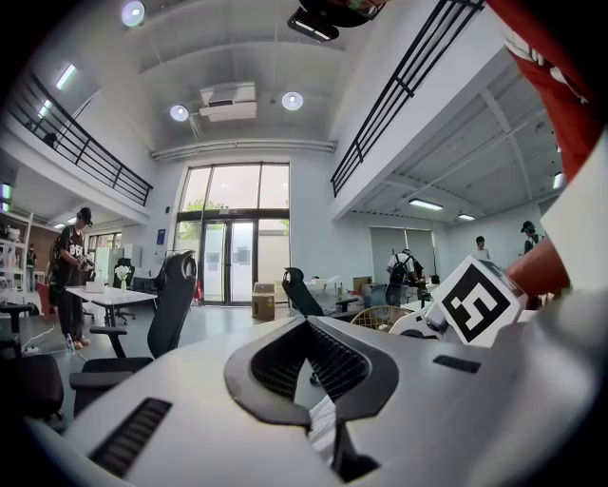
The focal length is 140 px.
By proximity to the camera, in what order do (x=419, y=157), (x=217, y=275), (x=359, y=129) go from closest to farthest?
(x=419, y=157) < (x=359, y=129) < (x=217, y=275)

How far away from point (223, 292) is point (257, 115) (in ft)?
18.71

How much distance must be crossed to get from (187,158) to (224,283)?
178.18 inches

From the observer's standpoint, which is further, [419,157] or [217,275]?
[217,275]

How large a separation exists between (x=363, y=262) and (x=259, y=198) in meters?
3.74

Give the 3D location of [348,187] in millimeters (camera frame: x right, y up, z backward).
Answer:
(1045, 1348, -3126)

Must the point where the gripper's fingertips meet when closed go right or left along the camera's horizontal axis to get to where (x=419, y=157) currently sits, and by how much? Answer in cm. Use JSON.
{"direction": "right", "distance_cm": 193.0}

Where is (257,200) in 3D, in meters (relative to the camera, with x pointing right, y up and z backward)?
(-1.380, 1.389, -4.161)

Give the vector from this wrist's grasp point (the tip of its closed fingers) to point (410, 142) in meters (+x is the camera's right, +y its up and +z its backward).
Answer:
(1.326, 1.339, -1.192)

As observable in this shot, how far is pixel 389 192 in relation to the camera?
298.5 centimetres

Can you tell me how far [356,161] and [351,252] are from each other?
98.60 inches

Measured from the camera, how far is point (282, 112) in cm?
368.4

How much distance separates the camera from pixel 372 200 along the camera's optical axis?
11.309 feet

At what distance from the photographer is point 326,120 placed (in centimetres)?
394.7

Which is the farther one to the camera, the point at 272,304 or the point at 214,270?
the point at 214,270

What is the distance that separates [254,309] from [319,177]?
4.21m

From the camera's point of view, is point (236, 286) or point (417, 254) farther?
point (417, 254)

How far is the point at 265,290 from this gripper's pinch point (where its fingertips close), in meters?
3.53

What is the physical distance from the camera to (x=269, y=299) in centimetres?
299.7

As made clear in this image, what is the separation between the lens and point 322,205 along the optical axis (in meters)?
4.24

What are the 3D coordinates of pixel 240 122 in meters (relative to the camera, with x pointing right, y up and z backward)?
(-2.143, 4.252, -3.807)

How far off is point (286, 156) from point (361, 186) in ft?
9.84

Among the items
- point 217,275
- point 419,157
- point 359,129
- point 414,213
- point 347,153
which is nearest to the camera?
point 419,157

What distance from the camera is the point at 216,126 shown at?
3750mm

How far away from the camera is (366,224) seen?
4.39 m

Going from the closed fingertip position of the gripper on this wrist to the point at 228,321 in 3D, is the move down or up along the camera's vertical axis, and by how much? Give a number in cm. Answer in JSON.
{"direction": "down", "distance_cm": 151.5}

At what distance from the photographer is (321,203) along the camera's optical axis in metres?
4.25
